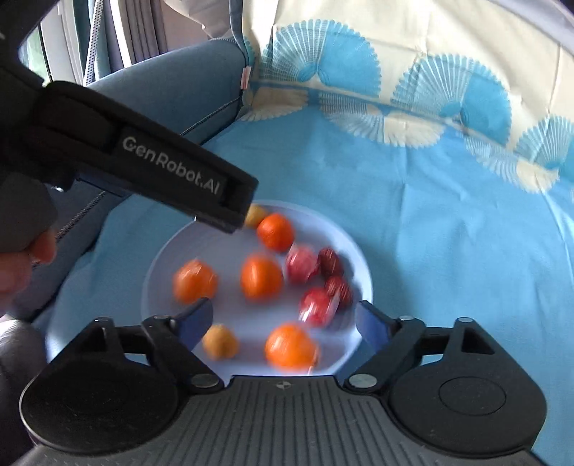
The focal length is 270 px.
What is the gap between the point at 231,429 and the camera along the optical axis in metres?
0.04

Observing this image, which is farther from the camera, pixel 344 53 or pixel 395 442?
pixel 344 53

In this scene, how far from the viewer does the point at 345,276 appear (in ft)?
0.78

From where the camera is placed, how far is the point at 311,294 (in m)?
0.21

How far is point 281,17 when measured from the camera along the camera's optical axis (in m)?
0.42

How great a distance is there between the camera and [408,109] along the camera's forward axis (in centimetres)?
45.3

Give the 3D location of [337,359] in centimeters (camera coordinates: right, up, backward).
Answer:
(3.8, -8.6, -17.8)

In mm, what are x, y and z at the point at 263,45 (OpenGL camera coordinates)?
(-47, 422, -469)

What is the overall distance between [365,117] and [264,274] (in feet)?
1.36

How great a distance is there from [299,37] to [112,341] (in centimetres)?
59.0

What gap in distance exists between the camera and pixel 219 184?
0.257 ft

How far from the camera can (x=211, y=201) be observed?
0.08 metres

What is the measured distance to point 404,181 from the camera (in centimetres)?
35.0

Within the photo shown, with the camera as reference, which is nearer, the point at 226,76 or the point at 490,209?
the point at 490,209

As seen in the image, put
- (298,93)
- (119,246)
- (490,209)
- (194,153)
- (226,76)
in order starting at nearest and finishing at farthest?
1. (194,153)
2. (119,246)
3. (490,209)
4. (226,76)
5. (298,93)

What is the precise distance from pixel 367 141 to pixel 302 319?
0.34 metres

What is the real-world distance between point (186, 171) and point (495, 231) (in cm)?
37.9
